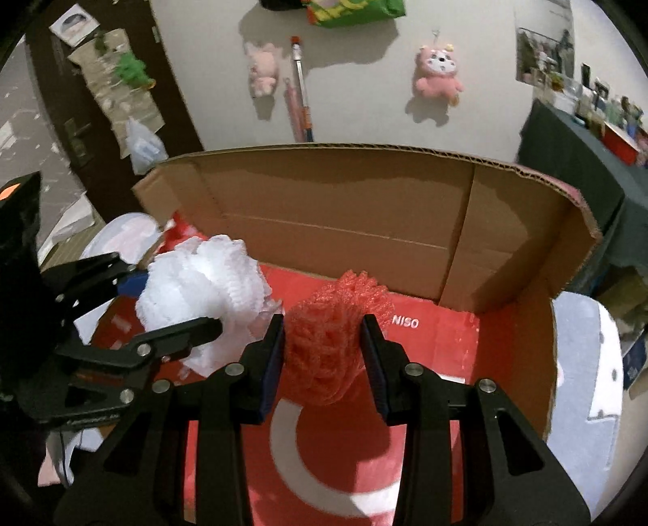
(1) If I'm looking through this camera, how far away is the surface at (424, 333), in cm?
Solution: 19.0 cm
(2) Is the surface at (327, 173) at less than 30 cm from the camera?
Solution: Yes
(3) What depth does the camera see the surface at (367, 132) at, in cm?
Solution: 105.3 cm
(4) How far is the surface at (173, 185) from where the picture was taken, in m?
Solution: 0.224 m
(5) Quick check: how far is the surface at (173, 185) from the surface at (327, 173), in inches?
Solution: 7.0 in
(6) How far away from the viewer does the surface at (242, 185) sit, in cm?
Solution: 18.8 cm
